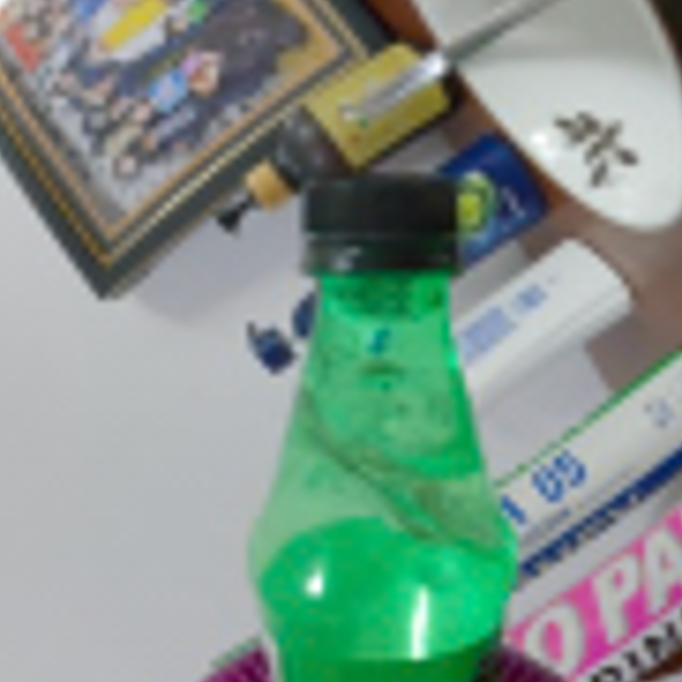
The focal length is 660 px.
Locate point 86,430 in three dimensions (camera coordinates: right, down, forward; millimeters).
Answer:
(-277, 92, 669)

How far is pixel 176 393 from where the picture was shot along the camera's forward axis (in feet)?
2.179

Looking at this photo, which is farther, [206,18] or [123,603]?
[123,603]

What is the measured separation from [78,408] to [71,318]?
9.7 centimetres

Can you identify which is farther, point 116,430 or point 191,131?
point 116,430

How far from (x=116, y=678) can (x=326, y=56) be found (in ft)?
2.470

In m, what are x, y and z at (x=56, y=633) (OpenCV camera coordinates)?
(-0.367, 0.358, 0.712)

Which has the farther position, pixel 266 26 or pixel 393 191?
pixel 266 26

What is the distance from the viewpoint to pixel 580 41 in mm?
146

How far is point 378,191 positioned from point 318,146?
1.264 ft

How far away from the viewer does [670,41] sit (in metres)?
0.076

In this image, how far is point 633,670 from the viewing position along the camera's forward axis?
0.944 feet

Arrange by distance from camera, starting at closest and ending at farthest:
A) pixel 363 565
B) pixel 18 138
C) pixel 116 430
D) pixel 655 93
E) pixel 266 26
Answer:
pixel 363 565
pixel 655 93
pixel 266 26
pixel 18 138
pixel 116 430

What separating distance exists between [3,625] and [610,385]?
79.9 centimetres

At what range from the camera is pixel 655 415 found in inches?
14.69

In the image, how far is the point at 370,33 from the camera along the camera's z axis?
1.674ft

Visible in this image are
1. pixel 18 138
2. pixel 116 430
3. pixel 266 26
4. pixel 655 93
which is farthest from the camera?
pixel 116 430

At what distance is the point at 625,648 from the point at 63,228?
57.0 cm

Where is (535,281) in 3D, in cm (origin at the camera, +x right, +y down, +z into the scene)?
(13.8, -4.4, 45.2)

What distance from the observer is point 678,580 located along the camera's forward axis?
28.9cm

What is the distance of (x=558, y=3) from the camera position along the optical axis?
0.469ft

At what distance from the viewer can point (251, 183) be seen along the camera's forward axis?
0.486m

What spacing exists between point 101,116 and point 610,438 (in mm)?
516
